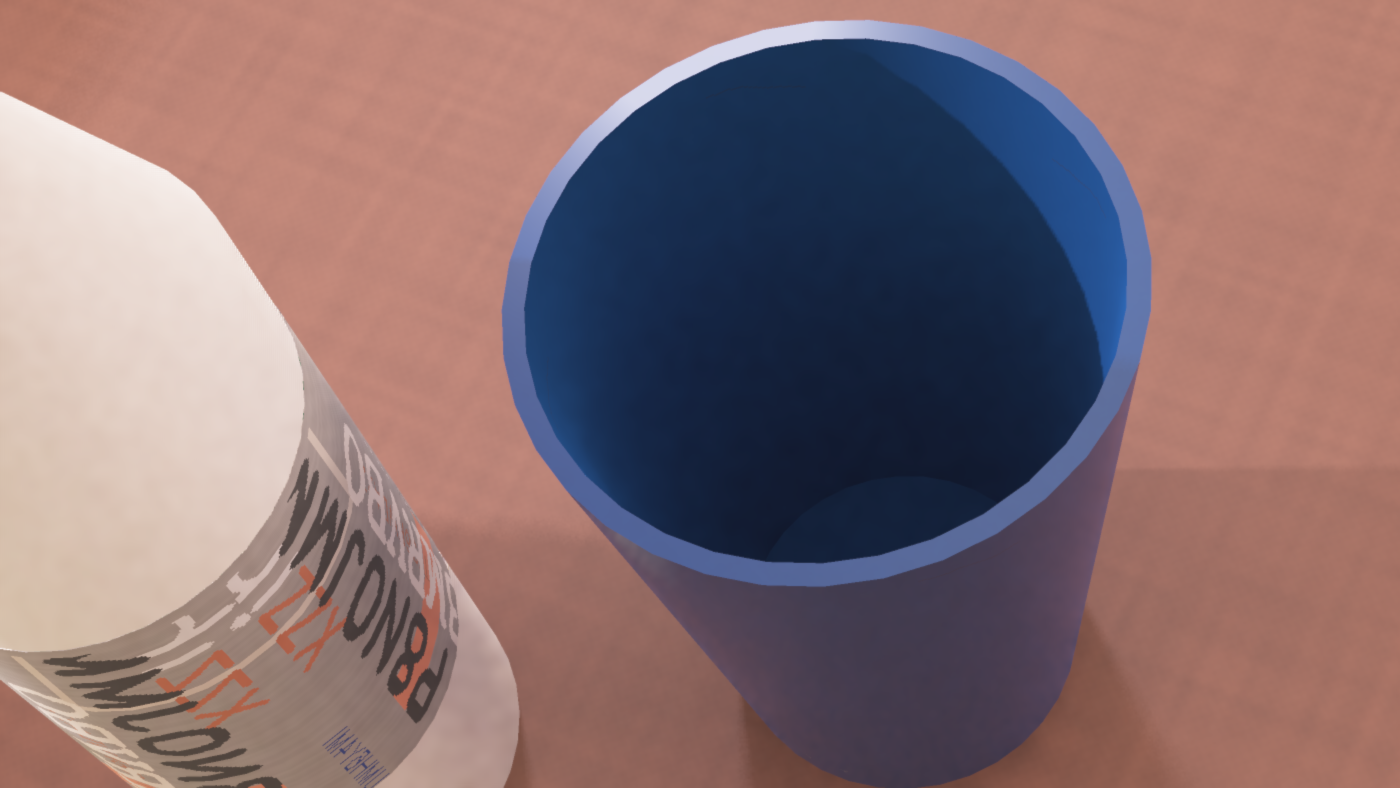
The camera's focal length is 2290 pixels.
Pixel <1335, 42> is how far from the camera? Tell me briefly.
42.9 centimetres or so.
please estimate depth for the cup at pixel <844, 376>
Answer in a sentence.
It's roughly 37.3 centimetres from the lens.
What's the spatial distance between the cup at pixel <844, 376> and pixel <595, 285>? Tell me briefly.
Just about 6.8 centimetres.
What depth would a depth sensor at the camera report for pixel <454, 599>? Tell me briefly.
Roughly 36.0 centimetres.
